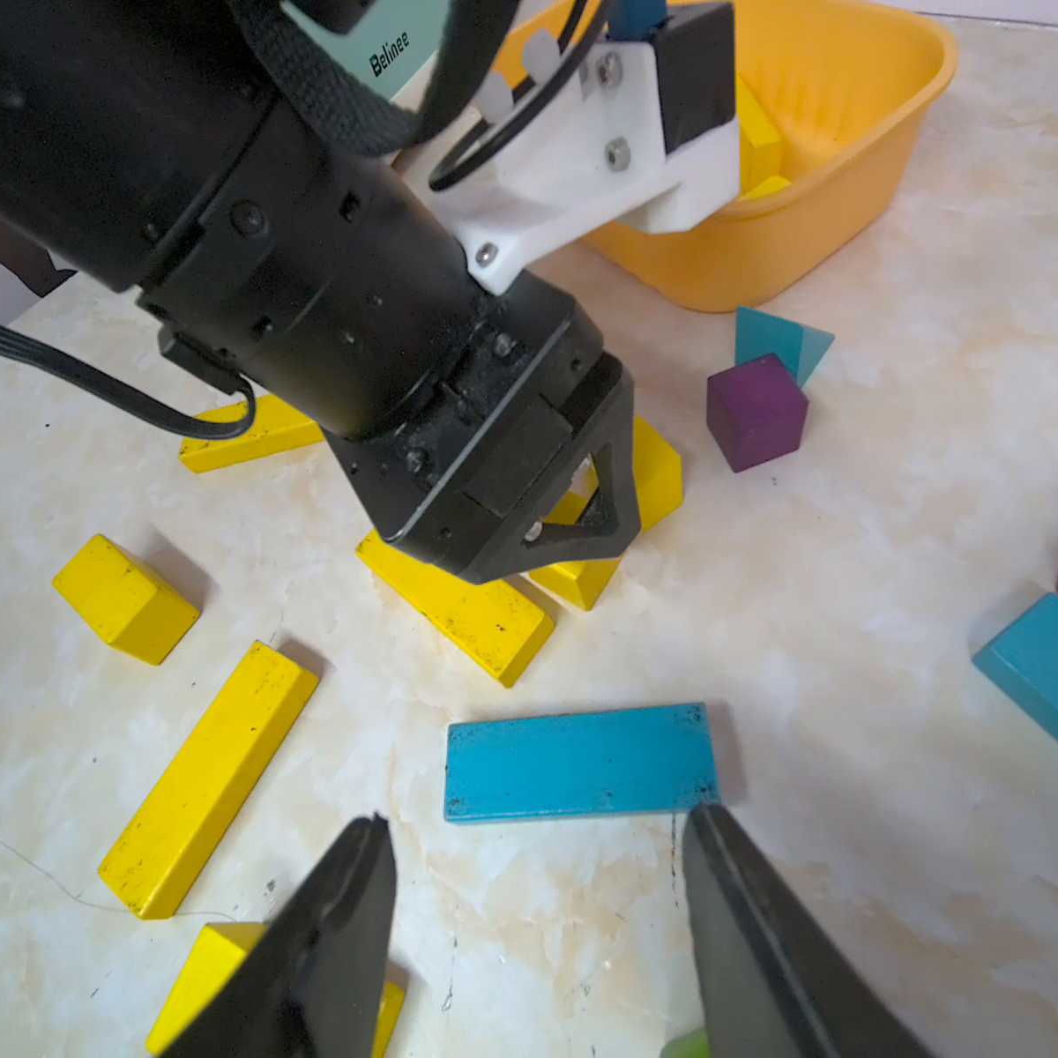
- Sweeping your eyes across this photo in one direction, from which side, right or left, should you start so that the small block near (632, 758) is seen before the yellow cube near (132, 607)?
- Right
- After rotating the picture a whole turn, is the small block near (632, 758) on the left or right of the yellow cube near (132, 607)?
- Right
